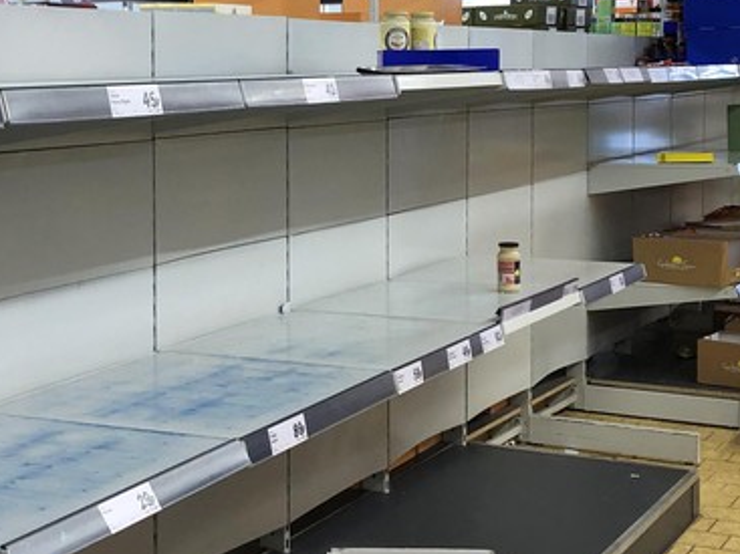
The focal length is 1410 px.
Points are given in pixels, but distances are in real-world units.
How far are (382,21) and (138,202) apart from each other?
1205 mm

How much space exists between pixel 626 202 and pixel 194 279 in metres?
3.85

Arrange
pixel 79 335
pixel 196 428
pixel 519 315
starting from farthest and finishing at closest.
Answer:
pixel 519 315 > pixel 79 335 > pixel 196 428

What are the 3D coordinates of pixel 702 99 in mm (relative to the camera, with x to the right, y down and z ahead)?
(1989, -1065, 8466)

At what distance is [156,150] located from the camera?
3548 millimetres

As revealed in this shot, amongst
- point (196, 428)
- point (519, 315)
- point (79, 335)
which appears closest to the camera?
point (196, 428)

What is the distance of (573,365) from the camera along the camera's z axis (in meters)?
6.33

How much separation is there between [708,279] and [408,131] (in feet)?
6.02

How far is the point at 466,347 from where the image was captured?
3713mm

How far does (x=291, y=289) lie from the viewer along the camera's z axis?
167 inches

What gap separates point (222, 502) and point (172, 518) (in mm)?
244

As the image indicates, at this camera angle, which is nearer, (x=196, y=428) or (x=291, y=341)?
(x=196, y=428)

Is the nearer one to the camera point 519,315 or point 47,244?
point 47,244

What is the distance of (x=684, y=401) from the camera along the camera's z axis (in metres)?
6.23

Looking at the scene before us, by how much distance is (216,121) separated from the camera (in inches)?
149

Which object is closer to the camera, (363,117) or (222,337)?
(222,337)

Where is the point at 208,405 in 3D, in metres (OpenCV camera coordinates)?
(-0.34, 0.27, 3.00)

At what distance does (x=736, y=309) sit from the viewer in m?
7.07

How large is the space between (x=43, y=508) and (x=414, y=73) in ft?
5.95

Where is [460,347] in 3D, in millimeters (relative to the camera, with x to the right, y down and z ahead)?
(232, 179, 3675)

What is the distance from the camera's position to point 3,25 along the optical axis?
301cm

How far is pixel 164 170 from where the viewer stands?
11.8ft

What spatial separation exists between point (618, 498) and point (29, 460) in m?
2.43
